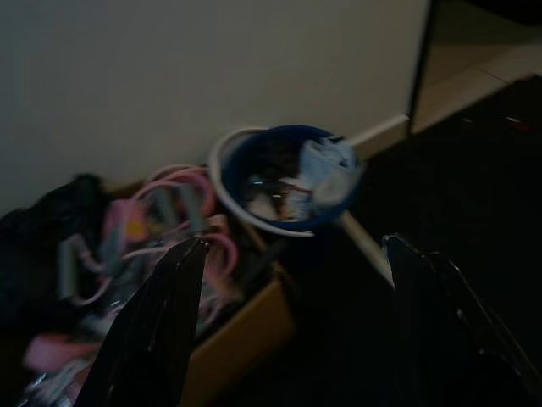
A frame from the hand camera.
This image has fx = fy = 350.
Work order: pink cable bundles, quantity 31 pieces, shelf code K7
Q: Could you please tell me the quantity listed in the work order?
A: 31 pieces
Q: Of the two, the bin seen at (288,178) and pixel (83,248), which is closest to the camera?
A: The closer one is pixel (83,248).
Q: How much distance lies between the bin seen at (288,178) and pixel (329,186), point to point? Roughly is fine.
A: My estimate is 11 cm.
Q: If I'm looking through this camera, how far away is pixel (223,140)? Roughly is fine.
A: 76 cm or so.
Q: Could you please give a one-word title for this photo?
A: Clutter
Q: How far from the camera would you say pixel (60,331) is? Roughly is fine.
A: 60 cm.
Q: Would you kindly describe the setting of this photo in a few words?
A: A dim room, beside a pale wall
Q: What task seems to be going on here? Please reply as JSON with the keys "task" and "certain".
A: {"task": "possibly sorting or clearing away items near a wall", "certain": false}
